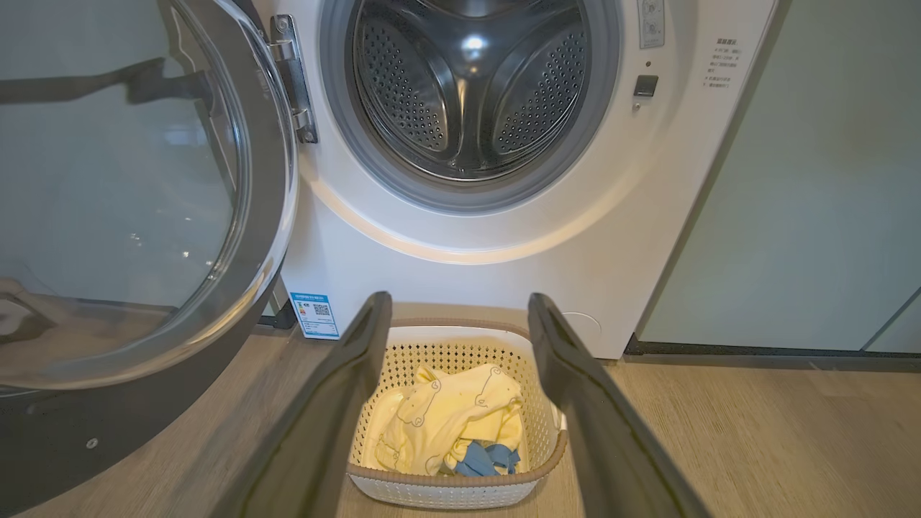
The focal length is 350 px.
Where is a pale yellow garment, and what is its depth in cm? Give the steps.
Position in the image: (458, 409)
Endpoints: (390, 421), (520, 418)
Apparent size = sqrt((520 - 390)^2 + (421 - 418)^2) = 130 px
Physical size ≈ 17.7 cm
Depth = focal length * physical size / apparent size = 350 * 17.7 / 130 = 47.7 cm
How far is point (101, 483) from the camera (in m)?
0.489
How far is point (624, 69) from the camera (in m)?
0.368
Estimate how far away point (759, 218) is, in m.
0.443
